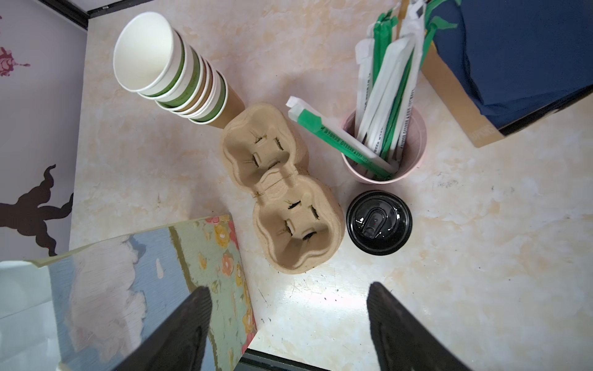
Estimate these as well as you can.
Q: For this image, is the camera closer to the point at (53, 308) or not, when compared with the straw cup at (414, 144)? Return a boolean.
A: True
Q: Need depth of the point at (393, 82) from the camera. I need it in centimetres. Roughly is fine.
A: Roughly 20 centimetres.
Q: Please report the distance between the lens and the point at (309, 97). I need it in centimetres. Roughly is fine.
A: Roughly 38 centimetres.
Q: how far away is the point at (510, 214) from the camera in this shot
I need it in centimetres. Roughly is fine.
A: Roughly 29 centimetres.
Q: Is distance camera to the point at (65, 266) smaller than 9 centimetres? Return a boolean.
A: False
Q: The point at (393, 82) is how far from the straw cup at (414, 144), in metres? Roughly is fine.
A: Roughly 0.10 metres.
